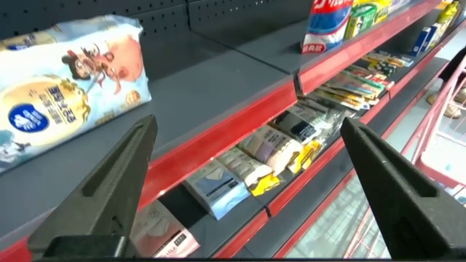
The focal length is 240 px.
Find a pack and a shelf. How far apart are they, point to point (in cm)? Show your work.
Pack: at (65, 73), depth ≈ 24.7 cm
Shelf: at (218, 86), depth ≈ 37.4 cm
Gap across the image ≈ 15.1 cm
Depth gap = 37.4 − 24.7 = 12.7 cm
Straight-line distance = √(gap across the image² + depth gap²) = √(15.1² + 12.7²) = 19.7 cm
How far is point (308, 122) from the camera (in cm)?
78.9
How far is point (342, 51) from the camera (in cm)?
47.1
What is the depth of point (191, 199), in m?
0.707
